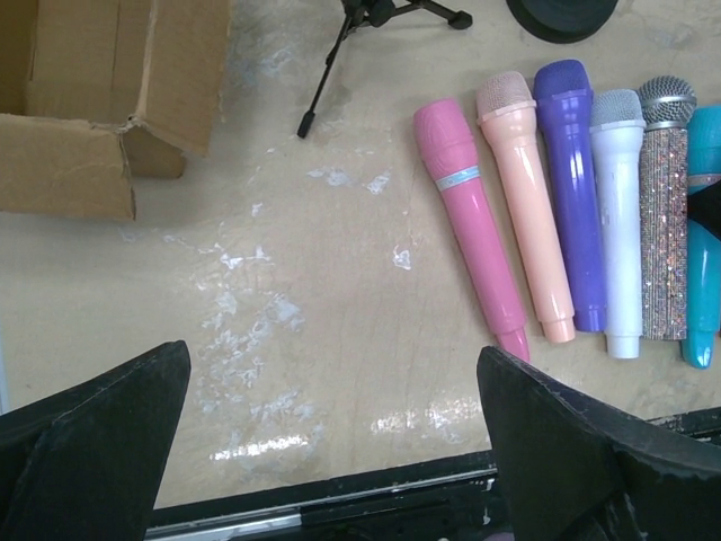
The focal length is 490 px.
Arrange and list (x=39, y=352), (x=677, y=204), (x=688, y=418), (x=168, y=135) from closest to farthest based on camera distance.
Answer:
(x=168, y=135) → (x=39, y=352) → (x=677, y=204) → (x=688, y=418)

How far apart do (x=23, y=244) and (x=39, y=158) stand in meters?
0.152

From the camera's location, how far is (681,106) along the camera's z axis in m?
0.415

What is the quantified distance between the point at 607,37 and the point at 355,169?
0.273 metres

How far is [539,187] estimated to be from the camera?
1.341 ft

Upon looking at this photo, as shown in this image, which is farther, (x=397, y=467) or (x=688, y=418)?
(x=688, y=418)

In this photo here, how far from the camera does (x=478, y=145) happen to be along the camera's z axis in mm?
437

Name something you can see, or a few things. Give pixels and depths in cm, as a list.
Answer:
- scuffed tan table (323,282): 42.1 cm

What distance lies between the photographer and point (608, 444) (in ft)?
0.246

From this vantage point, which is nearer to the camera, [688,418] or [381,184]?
[381,184]

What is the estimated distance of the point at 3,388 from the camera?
1.274ft

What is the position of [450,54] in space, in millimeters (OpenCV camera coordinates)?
(80, -194, 436)

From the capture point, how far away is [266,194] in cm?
41.5

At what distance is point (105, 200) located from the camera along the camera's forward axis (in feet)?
0.972

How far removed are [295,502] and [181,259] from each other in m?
0.229

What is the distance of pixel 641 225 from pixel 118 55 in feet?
1.551

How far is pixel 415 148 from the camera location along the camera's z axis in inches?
16.98

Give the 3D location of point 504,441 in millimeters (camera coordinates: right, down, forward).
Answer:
(36, 43, 122)
